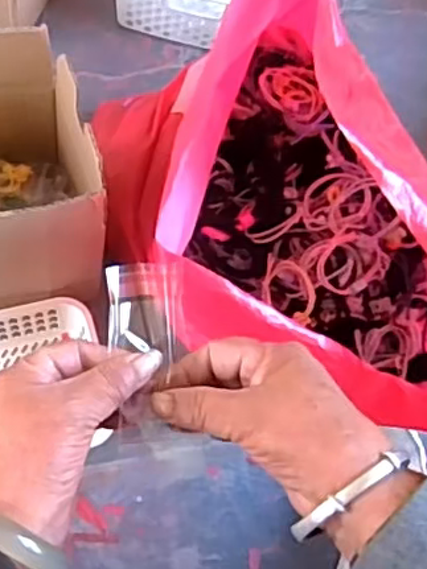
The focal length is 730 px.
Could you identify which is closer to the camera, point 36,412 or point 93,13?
point 36,412

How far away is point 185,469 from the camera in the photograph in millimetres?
806

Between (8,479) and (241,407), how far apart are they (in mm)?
115

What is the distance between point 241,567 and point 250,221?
1.258 feet

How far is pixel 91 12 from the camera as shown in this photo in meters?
0.794

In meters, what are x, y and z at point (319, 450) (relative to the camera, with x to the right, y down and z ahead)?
(0.046, 0.074, 0.341)

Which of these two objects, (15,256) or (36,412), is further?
(15,256)

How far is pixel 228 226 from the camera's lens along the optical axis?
620 mm

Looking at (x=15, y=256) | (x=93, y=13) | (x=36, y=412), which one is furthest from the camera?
(x=93, y=13)

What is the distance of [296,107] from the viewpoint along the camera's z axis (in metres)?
0.633

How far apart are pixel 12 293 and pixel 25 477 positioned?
287 mm

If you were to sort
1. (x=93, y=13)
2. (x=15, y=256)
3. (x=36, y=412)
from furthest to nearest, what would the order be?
(x=93, y=13) > (x=15, y=256) > (x=36, y=412)

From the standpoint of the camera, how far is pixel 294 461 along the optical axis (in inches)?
13.60

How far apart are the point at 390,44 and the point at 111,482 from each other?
0.580 m

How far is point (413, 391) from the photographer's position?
508mm

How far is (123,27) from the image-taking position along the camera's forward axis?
2.594 ft

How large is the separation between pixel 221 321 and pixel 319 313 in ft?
0.479

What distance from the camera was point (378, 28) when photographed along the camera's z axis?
0.866 meters

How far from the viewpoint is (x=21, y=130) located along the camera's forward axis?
24.09 inches

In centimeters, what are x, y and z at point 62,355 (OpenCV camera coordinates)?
(-8.0, 3.8, 38.4)

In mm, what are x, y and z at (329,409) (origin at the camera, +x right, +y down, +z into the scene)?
(52, 57, 350)
